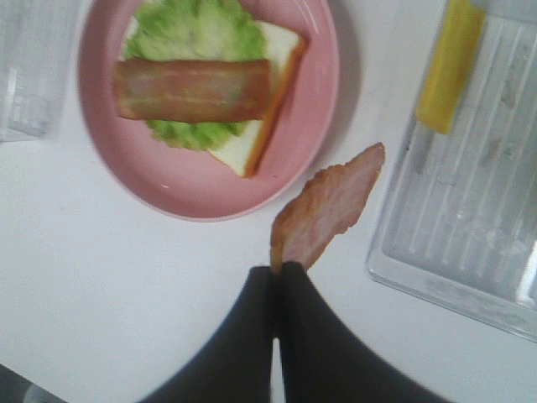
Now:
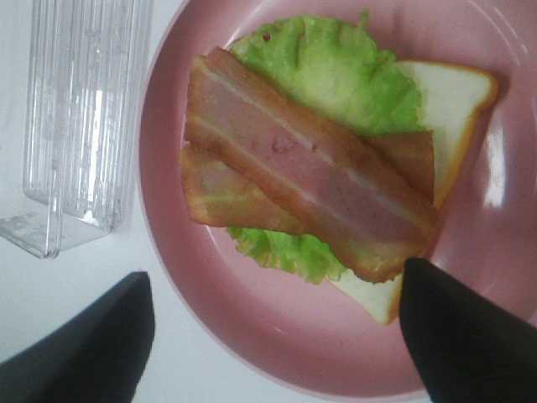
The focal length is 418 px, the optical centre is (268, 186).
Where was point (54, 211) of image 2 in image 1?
out of view
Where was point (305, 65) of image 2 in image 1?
[201, 15]
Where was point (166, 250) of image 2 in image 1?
[98, 139]
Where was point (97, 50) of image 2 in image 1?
out of view
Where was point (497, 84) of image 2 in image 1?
[303, 39]
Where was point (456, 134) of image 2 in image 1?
[282, 65]
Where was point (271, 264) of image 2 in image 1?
[175, 145]
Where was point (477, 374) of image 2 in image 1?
on the gripper
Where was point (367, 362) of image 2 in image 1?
[231, 200]
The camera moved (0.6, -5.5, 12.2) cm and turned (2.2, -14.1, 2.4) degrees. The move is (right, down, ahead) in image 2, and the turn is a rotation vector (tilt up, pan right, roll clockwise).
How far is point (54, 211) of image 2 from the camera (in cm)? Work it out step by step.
Match in image 1: out of view, so can't triangulate
Depth by eye ≈ 30.6 cm
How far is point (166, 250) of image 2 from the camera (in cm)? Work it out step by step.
Match in image 1: (98, 139)
Lens distortion: small
Without the rotation = (98, 139) rotated by (-2.2, 14.1, -2.4) degrees = (208, 162)
Disparity in y = 162 − 250 = -88 px
Pixels from centre = 162 − 186 = -24 px
Depth = (focal length × move down − pixels from centre × move ahead) ÷ disparity = (418 × (-5.5) − (-24) × 12.2) ÷ (-88) = (-2299 − (-292.8)) ÷ (-88) = -2006.2 ÷ (-88) = 22.8 cm
